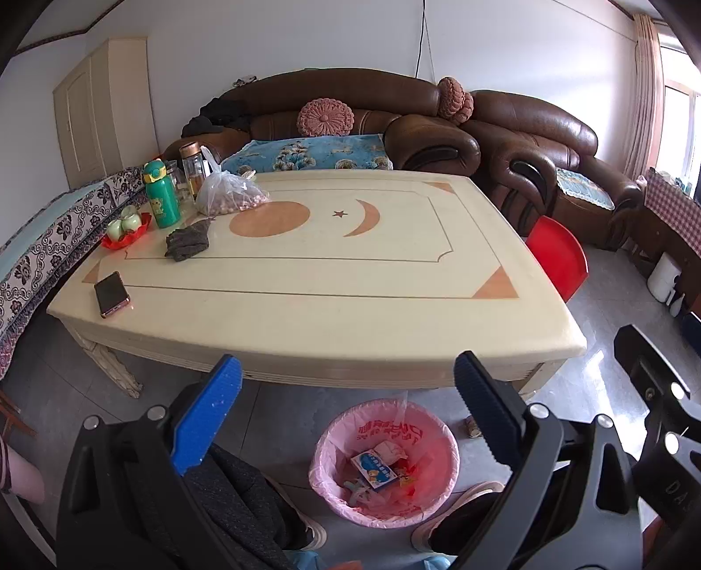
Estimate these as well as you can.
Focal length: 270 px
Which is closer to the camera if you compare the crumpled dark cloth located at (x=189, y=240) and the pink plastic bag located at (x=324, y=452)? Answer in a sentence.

Checking the crumpled dark cloth located at (x=189, y=240) against the pink plastic bag located at (x=324, y=452), the one with less depth is the pink plastic bag.

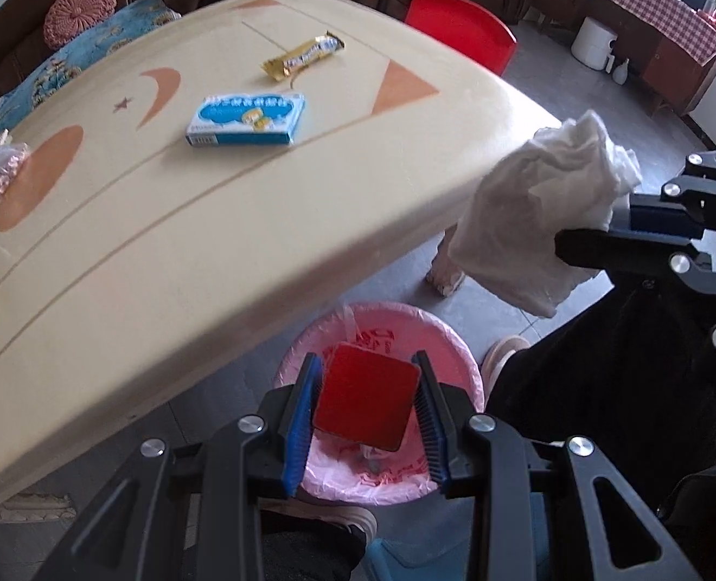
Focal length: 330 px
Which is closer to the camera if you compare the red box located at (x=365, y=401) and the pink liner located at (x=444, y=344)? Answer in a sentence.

Checking the red box located at (x=365, y=401) against the pink liner located at (x=444, y=344), the one with less depth is the red box.

